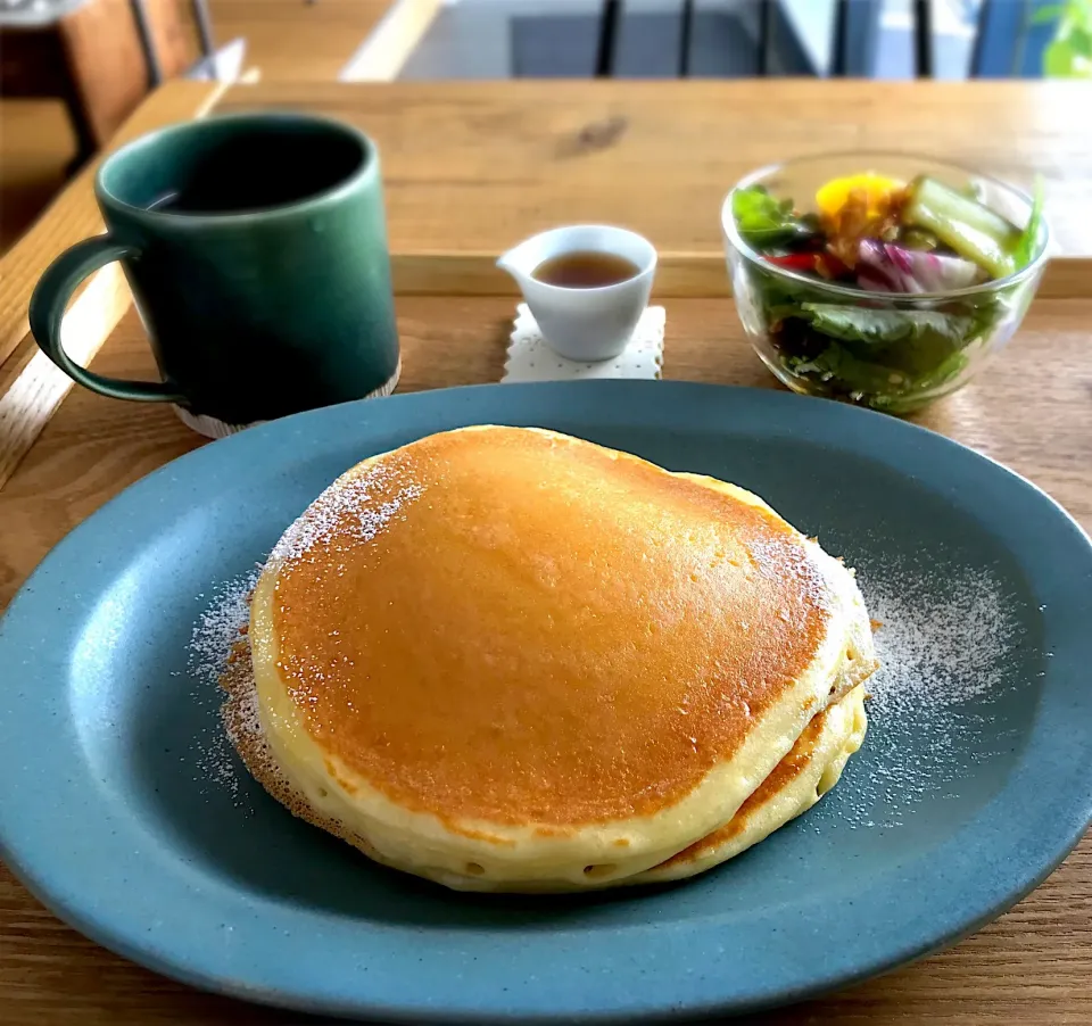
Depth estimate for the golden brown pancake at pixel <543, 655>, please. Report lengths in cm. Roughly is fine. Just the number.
40

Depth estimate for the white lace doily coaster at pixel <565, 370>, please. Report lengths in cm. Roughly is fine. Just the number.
55

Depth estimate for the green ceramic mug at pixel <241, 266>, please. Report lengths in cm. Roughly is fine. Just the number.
48

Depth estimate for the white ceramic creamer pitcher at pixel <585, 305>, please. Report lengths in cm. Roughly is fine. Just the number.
53

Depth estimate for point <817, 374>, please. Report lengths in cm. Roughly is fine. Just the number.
52

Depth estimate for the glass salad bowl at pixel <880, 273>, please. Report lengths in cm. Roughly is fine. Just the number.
51

